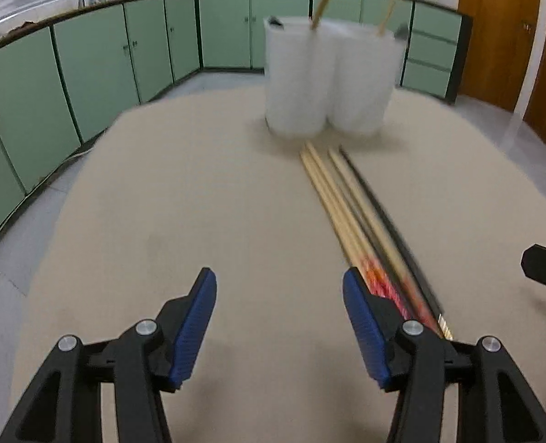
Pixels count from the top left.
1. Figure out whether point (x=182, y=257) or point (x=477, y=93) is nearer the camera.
Point (x=182, y=257), it seems.
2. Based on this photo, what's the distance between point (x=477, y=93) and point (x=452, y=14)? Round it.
The distance is about 1.1 metres.
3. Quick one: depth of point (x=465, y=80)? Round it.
Around 2.0 metres.
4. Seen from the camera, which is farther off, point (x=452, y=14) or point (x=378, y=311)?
The more distant is point (x=452, y=14).
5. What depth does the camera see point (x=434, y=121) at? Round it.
0.3 metres.
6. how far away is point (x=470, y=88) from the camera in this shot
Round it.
I'd estimate 2.0 metres.
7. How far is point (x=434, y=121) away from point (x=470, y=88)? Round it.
approx 2.6 metres
